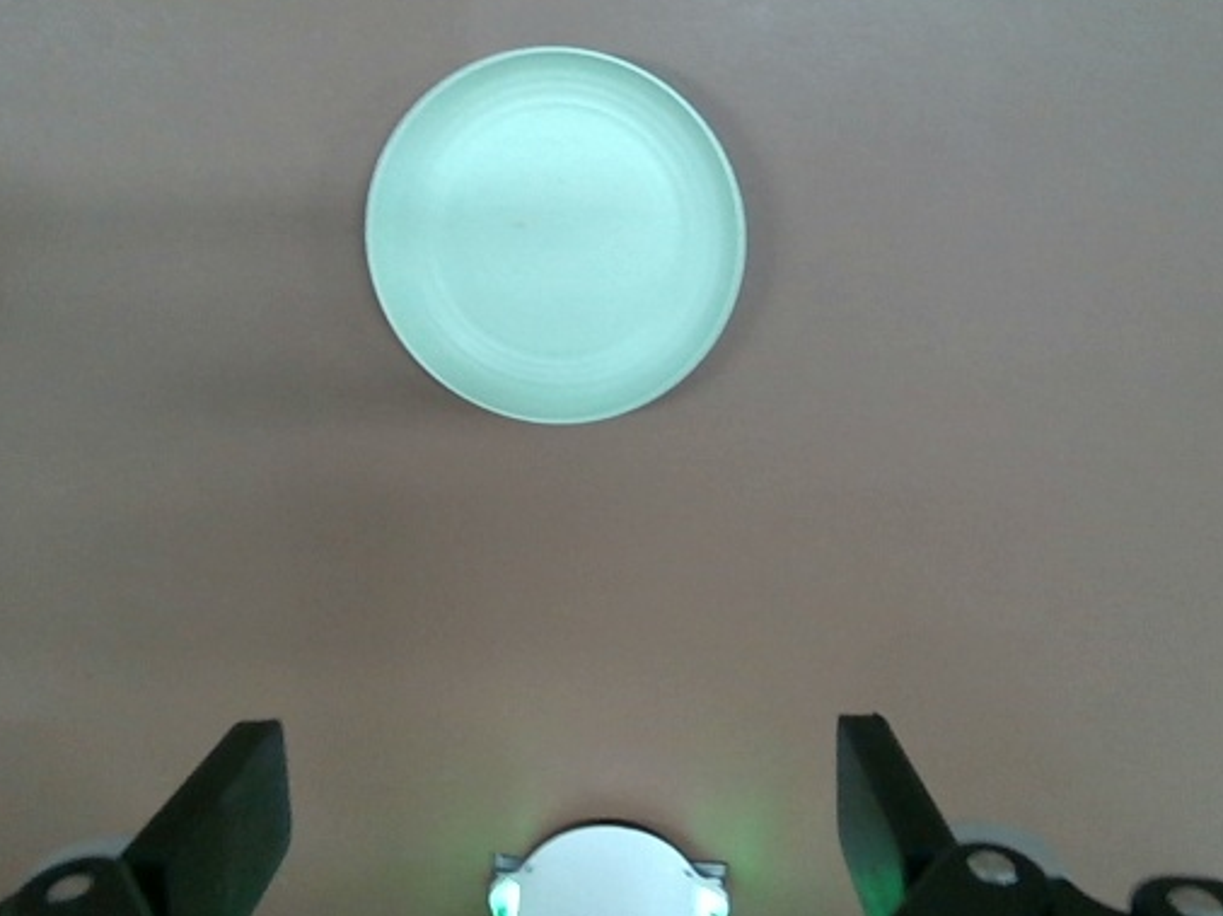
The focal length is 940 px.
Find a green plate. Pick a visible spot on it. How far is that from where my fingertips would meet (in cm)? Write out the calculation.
Where the fingertips would meet: pixel (562, 733), depth ≈ 16.4 cm
Green plate: pixel (557, 238), depth ≈ 57.4 cm
Ahead = object depth − fingertip depth = 57.4 − 16.4 = 41.0 cm
Right of the fingertips ≈ -3.0 cm
Down from the fingertips ≈ -15.5 cm
Straight-line distance = √(ahead² + right² + down²) = √(41.0² + (-3.0)² + (-15.5)²) = 43.9 cm
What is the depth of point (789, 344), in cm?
59.8
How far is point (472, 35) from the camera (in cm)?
54.3
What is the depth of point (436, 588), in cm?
65.8
